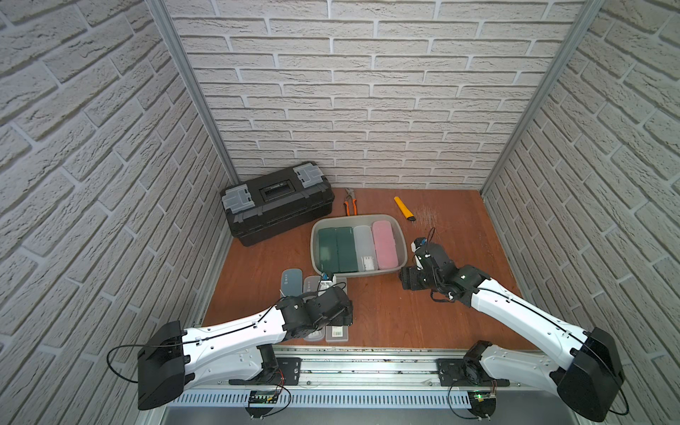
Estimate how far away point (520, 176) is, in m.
1.02
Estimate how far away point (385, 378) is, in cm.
75.5
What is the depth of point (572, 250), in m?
0.77
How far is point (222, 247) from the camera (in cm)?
108.9
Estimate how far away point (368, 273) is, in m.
0.94
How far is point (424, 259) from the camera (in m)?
0.63
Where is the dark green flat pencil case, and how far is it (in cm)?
(346, 255), 97.9 cm
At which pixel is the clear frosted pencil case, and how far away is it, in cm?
(364, 254), 99.9 cm
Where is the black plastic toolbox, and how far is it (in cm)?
(260, 210), 93.0 cm
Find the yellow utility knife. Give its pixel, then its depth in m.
(407, 213), 1.142 m
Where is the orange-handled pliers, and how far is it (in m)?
(350, 197), 1.199 m
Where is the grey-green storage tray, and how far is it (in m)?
(340, 245), 1.010 m
